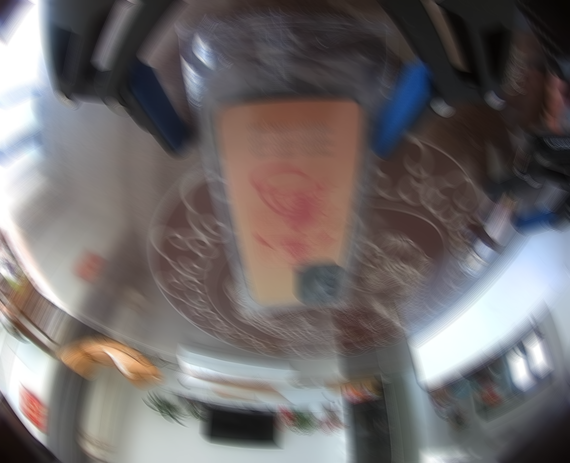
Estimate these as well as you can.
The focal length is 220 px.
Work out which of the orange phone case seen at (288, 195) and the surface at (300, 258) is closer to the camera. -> The orange phone case seen at (288, 195)
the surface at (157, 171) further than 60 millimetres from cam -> Yep
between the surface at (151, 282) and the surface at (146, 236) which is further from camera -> The surface at (151, 282)
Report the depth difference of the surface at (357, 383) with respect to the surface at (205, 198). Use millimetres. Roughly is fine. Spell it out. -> One thousand nine hundred seventy millimetres
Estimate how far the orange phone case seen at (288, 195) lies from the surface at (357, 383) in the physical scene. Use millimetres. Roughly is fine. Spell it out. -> Three thousand seventy-seven millimetres
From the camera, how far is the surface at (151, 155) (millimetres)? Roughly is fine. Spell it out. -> One hundred fifteen millimetres
